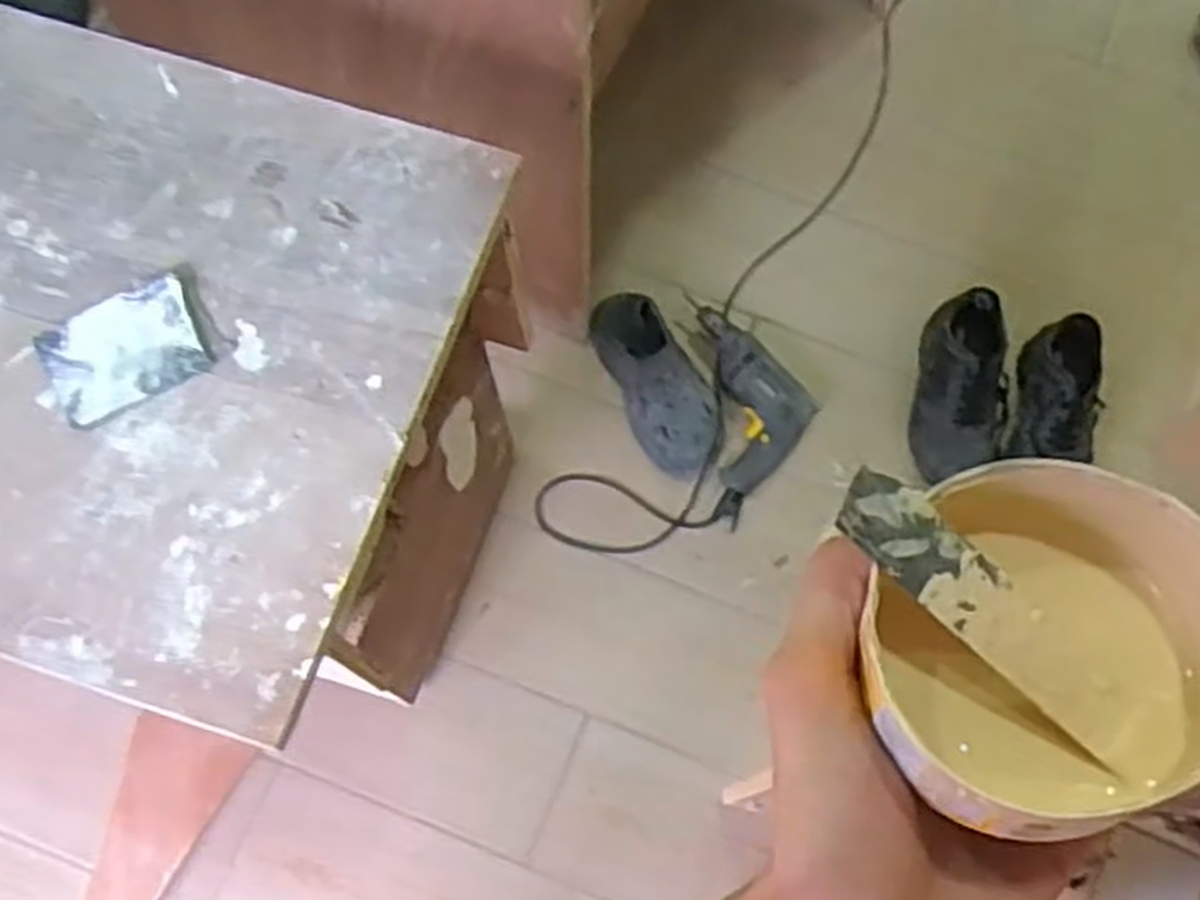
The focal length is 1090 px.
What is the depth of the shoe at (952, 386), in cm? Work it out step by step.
Edge pixels: (958, 293), (958, 473)
Actual size across the line of sight ≈ 24.2 cm
Apparent size = 473 − 293 = 180 px
Depth = focal length × actual size ÷ apparent size = 1090 × 24.2 ÷ 180 = 146.5 cm
